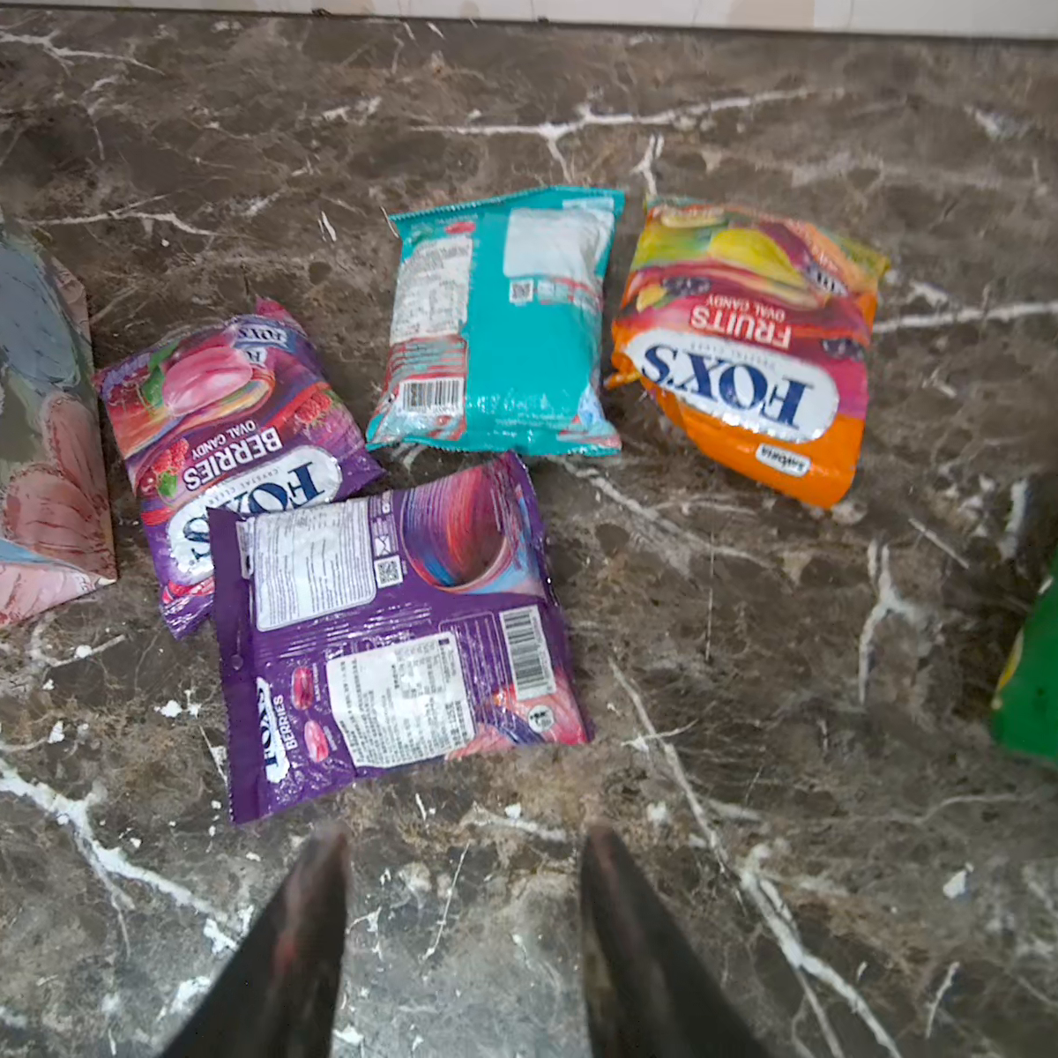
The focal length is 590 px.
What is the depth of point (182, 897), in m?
0.271
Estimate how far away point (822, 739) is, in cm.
25.3
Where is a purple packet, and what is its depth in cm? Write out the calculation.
Pixel: (396, 631)
Endpoints: (221, 669), (552, 592)
Apparent size = √((552 − 221)² + (669 − 592)²) = 340 px
Real size ≈ 15.6 cm
Distance = focal length × real size ÷ apparent size = 590 × 15.6 ÷ 340 = 27.1 cm
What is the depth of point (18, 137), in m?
0.478
